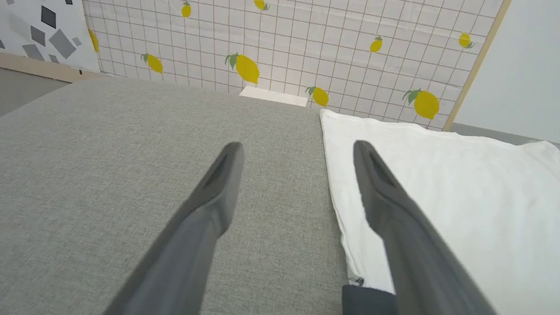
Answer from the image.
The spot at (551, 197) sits 30.5 cm from the camera.
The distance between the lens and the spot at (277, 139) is 33.2 cm.
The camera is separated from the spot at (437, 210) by 26.6 cm.
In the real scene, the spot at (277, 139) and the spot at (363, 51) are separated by 58.7 cm, point to point.
